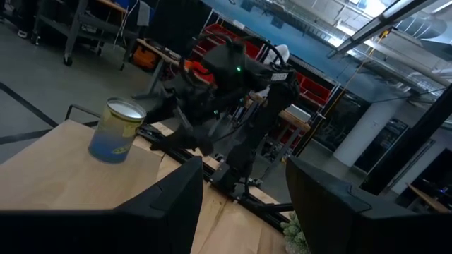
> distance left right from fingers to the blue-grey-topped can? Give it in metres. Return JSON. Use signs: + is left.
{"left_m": 0.183}
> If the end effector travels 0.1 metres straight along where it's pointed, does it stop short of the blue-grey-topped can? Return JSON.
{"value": true}
